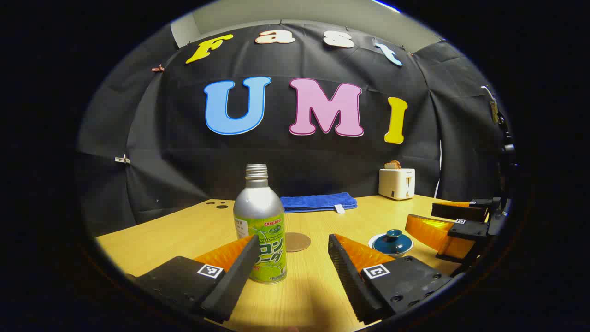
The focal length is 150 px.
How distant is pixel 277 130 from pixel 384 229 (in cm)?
58.2

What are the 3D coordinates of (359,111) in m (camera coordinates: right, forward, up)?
(0.327, 0.633, 0.326)

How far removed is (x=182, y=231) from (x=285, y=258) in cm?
33.8

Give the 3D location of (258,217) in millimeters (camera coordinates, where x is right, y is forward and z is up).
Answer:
(-38, 146, -59)

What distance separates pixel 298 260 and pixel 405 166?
781 millimetres

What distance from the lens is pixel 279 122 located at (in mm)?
614

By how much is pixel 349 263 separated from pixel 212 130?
71.2 cm

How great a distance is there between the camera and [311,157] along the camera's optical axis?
66.0 cm

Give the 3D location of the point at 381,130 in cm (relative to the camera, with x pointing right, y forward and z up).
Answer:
(45.5, 65.1, 23.0)

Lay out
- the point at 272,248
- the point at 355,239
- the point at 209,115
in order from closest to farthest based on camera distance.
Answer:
the point at 272,248 → the point at 355,239 → the point at 209,115

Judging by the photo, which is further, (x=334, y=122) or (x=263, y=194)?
(x=334, y=122)

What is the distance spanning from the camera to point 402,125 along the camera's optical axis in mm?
625

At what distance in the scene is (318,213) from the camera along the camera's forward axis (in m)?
0.525

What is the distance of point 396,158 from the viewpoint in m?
0.675

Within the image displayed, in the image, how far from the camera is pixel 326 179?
2.255 feet

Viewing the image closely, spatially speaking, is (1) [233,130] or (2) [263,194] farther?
(1) [233,130]

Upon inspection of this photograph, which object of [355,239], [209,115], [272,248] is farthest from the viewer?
[209,115]

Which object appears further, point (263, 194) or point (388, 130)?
point (388, 130)

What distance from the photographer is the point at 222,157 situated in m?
0.620

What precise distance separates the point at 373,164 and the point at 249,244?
0.742 meters

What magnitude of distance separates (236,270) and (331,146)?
2.138 ft

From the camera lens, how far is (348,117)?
0.626 meters

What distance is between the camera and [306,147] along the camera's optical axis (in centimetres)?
64.9
